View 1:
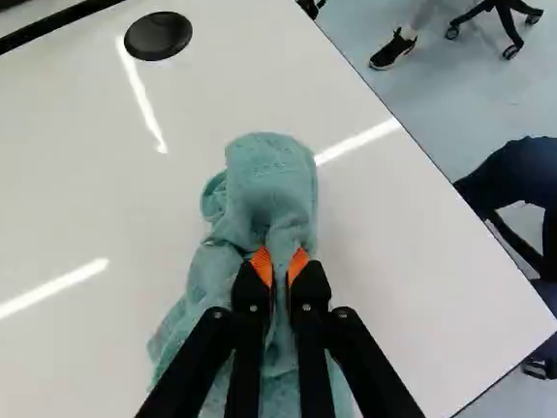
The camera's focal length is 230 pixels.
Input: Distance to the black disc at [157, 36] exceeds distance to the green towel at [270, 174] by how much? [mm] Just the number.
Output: 151
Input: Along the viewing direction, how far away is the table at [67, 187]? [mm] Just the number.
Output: 237
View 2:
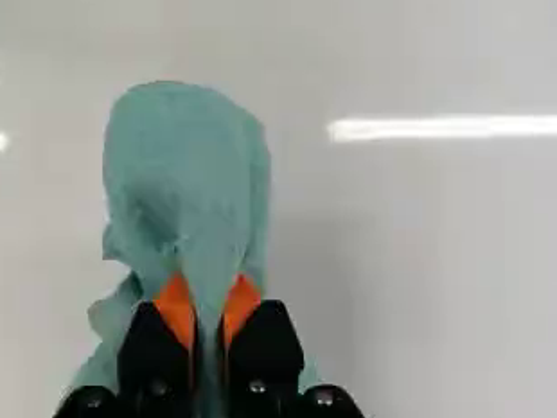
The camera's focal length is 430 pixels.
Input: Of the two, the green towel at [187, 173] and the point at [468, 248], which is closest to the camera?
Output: green towel at [187, 173]
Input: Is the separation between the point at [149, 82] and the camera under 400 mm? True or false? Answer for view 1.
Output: true
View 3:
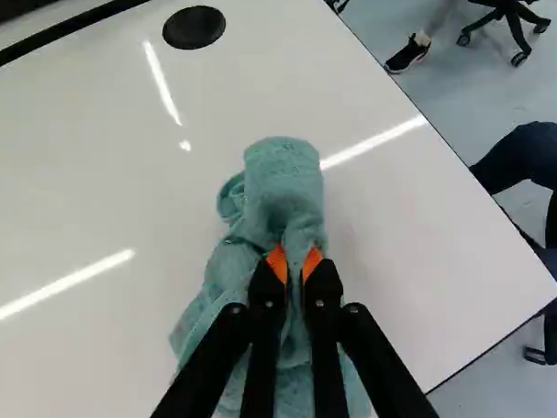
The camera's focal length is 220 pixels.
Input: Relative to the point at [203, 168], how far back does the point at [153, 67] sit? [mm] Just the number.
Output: 55
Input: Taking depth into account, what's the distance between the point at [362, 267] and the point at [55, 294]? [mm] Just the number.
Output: 295
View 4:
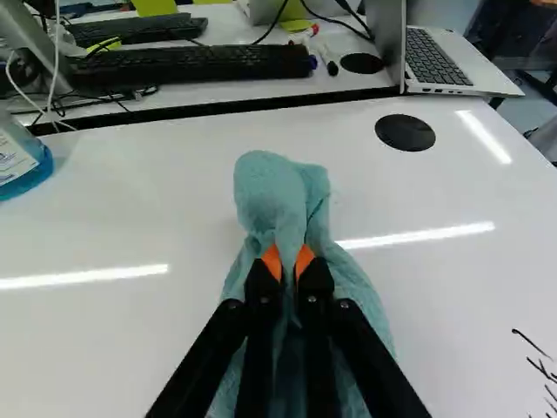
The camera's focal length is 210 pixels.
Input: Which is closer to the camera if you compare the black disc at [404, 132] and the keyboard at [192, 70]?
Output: black disc
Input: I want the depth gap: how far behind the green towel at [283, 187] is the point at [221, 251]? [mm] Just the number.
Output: 61
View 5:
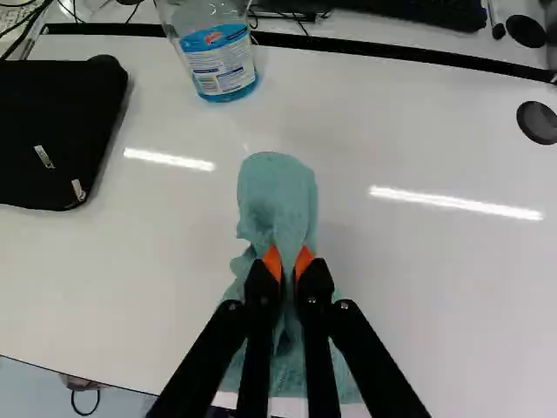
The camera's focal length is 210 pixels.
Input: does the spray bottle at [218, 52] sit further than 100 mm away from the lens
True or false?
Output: true
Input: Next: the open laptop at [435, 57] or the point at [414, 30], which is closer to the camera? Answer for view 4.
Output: open laptop at [435, 57]
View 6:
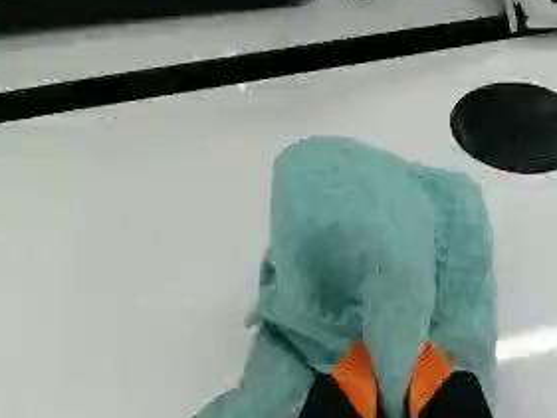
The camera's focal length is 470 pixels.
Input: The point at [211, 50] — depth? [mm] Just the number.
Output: 393
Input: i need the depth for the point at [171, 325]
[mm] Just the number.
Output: 242
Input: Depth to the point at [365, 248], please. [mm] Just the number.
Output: 154
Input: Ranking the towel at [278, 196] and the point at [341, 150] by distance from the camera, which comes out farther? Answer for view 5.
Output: point at [341, 150]
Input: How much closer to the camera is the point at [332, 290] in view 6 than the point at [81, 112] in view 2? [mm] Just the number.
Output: 159
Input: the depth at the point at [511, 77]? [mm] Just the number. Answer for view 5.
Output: 376
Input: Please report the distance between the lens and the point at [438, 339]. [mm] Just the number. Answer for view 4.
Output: 174
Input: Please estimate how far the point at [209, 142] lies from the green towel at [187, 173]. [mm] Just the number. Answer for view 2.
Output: 15
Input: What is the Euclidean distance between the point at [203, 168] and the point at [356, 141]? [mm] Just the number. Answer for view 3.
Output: 175
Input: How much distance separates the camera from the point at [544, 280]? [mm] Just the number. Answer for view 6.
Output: 216
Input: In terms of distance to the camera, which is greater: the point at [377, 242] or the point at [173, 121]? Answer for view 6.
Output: point at [173, 121]
